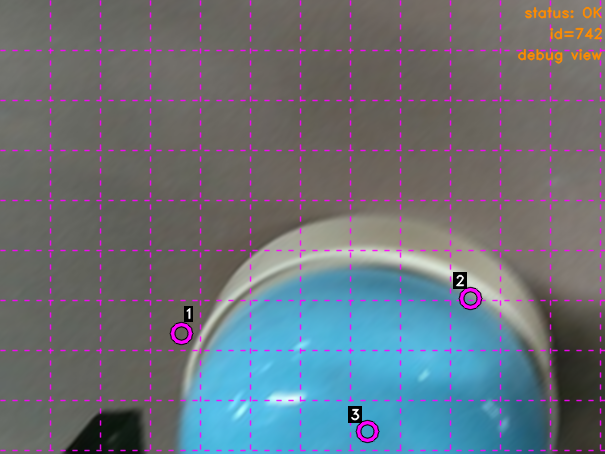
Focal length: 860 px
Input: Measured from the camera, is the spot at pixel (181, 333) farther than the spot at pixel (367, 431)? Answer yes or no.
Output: Yes
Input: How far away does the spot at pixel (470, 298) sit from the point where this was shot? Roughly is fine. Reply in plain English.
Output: Measured from the camera, the spot at pixel (470, 298) is 14 cm away.
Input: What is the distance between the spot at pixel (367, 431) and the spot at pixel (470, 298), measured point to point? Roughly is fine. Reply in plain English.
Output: The actual distance between the spot at pixel (367, 431) and the spot at pixel (470, 298) is close to 3 cm.
